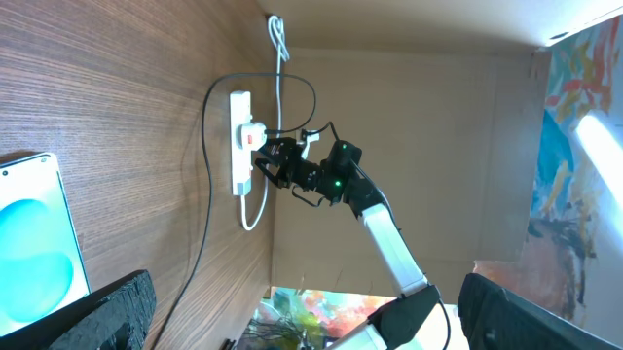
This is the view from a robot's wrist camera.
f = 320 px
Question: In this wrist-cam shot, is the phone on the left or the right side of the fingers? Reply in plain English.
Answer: Going by the photo, left.

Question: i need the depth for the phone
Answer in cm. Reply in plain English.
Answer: Somewhere near 23 cm.

